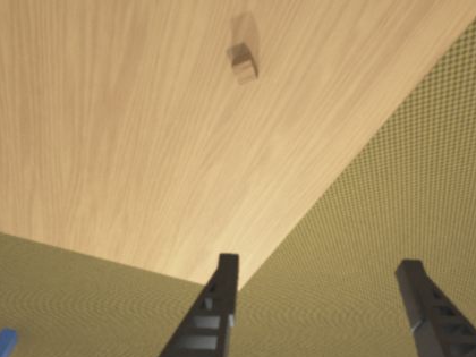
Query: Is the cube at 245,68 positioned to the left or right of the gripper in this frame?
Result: left
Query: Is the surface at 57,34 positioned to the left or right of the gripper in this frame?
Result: left
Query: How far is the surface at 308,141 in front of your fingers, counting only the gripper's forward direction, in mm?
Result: 275 mm
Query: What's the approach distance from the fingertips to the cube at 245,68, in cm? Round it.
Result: 26 cm
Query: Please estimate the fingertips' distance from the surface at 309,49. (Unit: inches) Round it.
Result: 11 in
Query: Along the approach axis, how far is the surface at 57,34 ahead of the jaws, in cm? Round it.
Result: 28 cm
